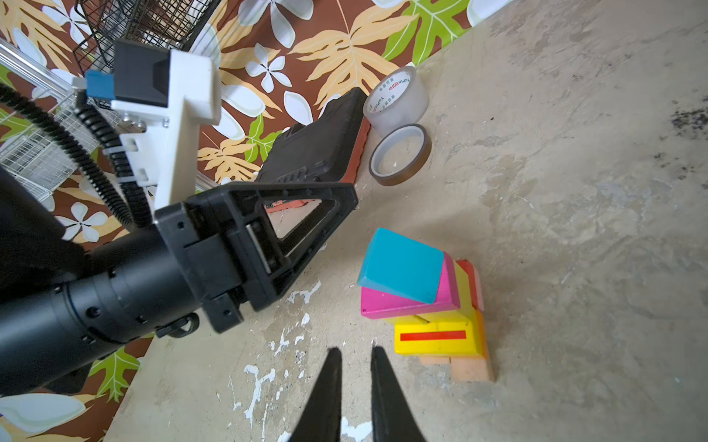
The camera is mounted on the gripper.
Question: Should the photographer's focus distance for the brown tape roll be set farther or nearer compared with that for the teal block @ (402, 269)?
(a) nearer
(b) farther
Answer: b

Question: If you set aside whichever of the brown tape roll and the magenta block @ (382, 306) is farther from the camera, is the brown tape roll what remains?
(a) yes
(b) no
Answer: b

Question: Reading the photo row by row from the bottom, which of the brown tape roll or the magenta block @ (382, 306) would you reach first?
(a) the brown tape roll
(b) the magenta block
Answer: b

